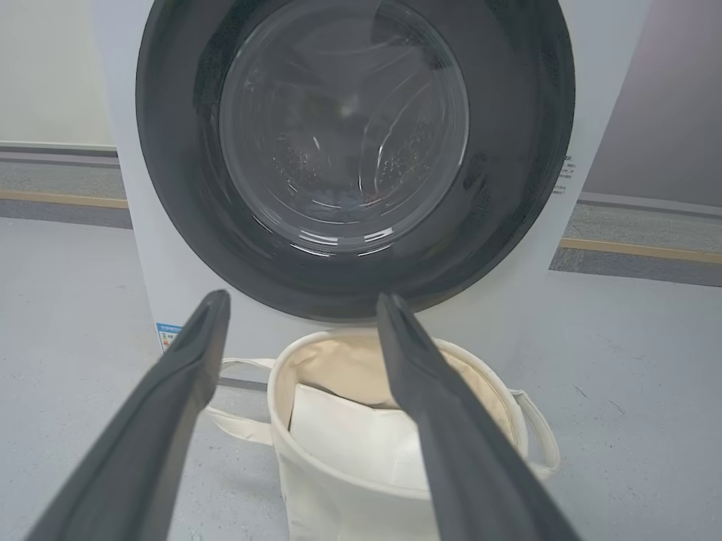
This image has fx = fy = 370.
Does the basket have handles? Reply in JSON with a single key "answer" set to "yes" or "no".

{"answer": "yes"}

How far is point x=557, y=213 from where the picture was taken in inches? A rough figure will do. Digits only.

19

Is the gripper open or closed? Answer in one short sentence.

The gripper is open.

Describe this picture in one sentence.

A two-fingered gripper points toward a cream fabric basket with handles on a grey floor, in front of a white front-loading washing machine with a round dark door.

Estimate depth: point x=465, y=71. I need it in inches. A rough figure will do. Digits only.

16

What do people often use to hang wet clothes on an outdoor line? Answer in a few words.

Clothes pegs

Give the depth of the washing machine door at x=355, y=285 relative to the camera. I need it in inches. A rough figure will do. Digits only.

20

